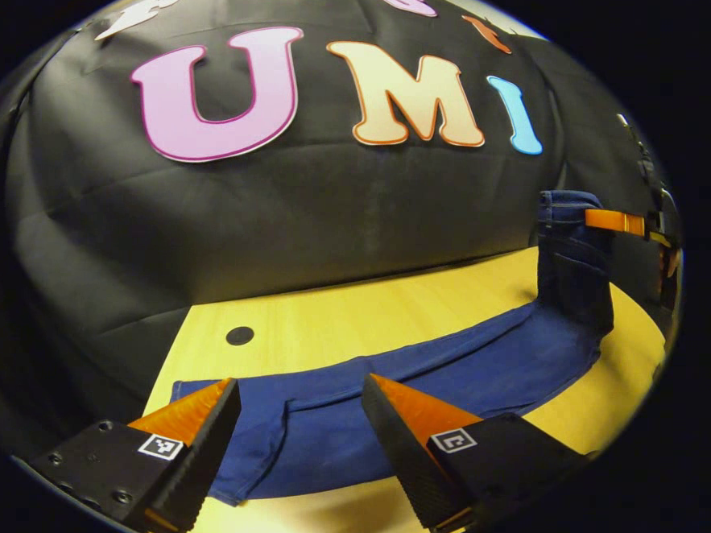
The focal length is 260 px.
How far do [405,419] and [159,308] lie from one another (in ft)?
2.034

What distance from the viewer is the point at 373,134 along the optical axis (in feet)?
1.402

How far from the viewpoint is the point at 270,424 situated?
241 mm

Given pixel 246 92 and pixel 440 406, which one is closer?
pixel 440 406

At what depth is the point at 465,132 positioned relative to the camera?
494 millimetres

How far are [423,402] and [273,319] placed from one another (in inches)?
16.96

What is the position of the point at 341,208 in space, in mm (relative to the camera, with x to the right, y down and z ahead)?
(-24, -127, 490)

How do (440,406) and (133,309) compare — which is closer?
(440,406)

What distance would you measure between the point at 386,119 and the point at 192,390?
627 millimetres

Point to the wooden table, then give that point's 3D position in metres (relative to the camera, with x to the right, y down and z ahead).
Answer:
[348,318], at (-0.012, 0.113, 0.489)

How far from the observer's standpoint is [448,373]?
0.322 metres

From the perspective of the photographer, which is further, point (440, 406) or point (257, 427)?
point (257, 427)

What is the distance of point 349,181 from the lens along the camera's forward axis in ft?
1.520

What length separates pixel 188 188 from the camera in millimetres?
370

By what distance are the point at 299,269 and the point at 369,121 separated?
37.0cm

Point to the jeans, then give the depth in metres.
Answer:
[428, 373], 0.325 metres

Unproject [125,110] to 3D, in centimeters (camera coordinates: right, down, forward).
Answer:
(-38.1, -33.5, 23.4)

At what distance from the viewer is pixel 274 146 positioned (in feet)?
1.249

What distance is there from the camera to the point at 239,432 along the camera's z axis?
0.226m
